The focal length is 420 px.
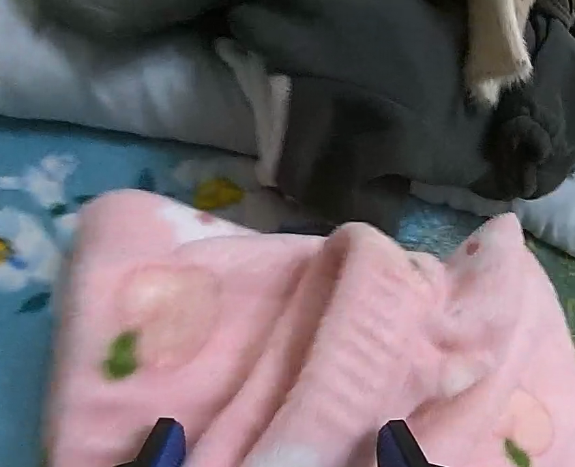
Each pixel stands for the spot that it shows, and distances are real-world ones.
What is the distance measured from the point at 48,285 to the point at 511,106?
340 millimetres

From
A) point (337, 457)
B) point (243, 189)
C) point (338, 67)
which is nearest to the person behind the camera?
point (337, 457)

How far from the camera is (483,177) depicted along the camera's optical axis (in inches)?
12.43

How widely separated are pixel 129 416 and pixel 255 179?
19.6 cm

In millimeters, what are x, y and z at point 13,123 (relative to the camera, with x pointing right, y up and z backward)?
(-176, 81, -228)

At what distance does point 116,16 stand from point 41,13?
0.05m

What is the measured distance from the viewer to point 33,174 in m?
0.22

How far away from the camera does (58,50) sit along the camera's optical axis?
0.711 feet

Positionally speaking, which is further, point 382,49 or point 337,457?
point 382,49

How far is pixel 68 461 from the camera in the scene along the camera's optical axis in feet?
0.33

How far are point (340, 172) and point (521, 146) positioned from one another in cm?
17.0

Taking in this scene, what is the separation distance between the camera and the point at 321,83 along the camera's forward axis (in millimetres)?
225

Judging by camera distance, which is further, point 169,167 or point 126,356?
point 169,167

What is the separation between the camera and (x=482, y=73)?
0.832 ft

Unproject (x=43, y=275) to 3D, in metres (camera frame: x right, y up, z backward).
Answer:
(-0.126, -0.017, -0.191)

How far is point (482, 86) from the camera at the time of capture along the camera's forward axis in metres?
0.26

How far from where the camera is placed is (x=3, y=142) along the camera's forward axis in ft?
0.72

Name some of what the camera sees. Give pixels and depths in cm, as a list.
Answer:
- pink fleece garment (305,416): 10.8 cm
